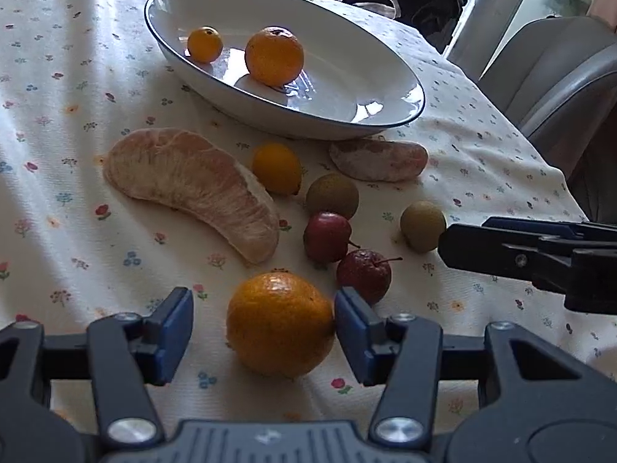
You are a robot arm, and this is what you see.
**A scan reads the image's pixels row by row starting from the bottom. Which does it reach first, the mandarin near [279, 324] or the large peeled pomelo segment near [198, 188]?**
The mandarin

**Cutting a strip off one side of this photo to lose the kumquat but keep the smaller segment near [379, 160], which side should I cut, right or left?**
Left

**To tow the mandarin near [279, 324] over to the smaller segment near [379, 160], which way should the robot drag it, right or left?**
Right

**Is the claim 'the mandarin near [279, 324] is nearer the camera than the kumquat' true?**
Yes

**If the lens is focused on the large peeled pomelo segment near [198, 188], should I tell the photographer to turn the focus farther or nearer to sharpen the mandarin near [279, 324]?**
Nearer

**To move the kumquat farther from the frame's centre, would a left or right pan of the camera help?**
Right

